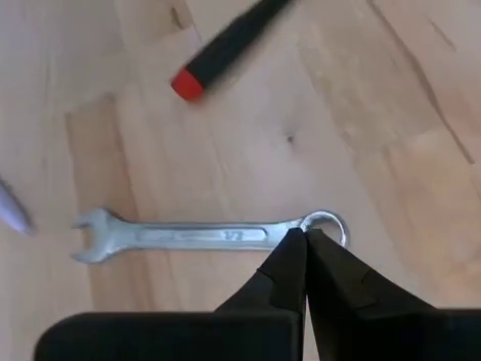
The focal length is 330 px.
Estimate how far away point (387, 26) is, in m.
0.165
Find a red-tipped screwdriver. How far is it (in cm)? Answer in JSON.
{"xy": [214, 59], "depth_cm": 16.4}
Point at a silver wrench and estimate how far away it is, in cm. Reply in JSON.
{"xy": [121, 235], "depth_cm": 15.4}
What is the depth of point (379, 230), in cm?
13.6
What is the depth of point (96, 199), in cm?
16.4
